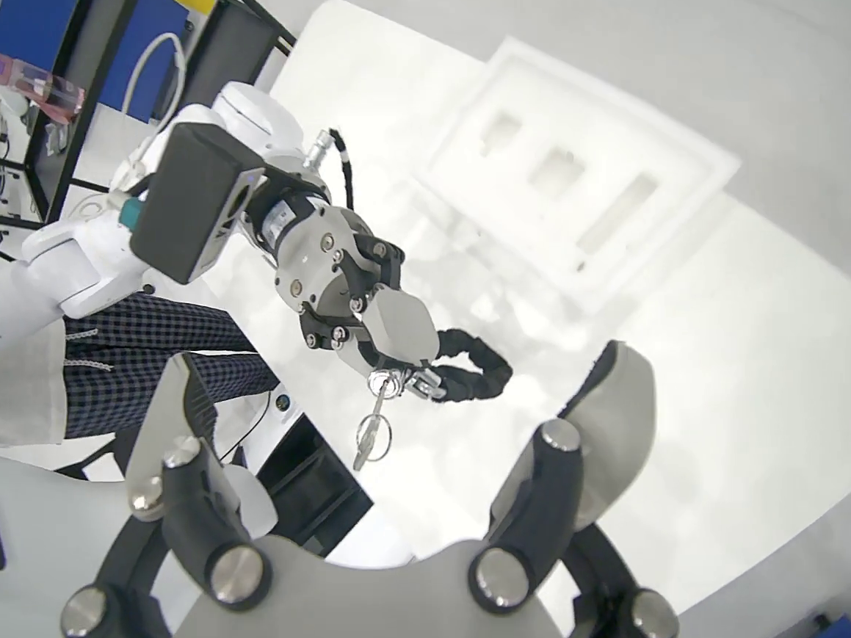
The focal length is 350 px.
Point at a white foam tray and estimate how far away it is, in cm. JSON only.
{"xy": [570, 171], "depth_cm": 40.0}
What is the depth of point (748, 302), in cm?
34.4
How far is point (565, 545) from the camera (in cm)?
6.5
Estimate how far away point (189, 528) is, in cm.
6.4
